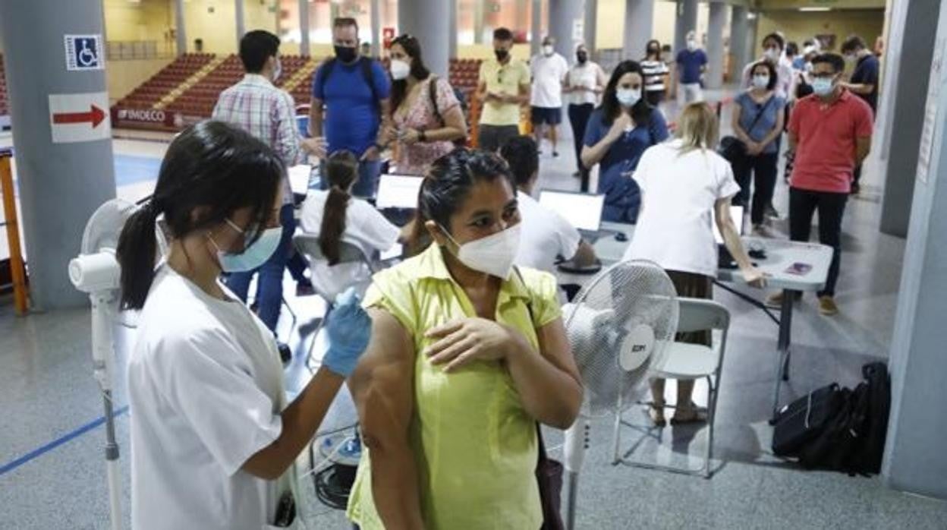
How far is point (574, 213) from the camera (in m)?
4.375
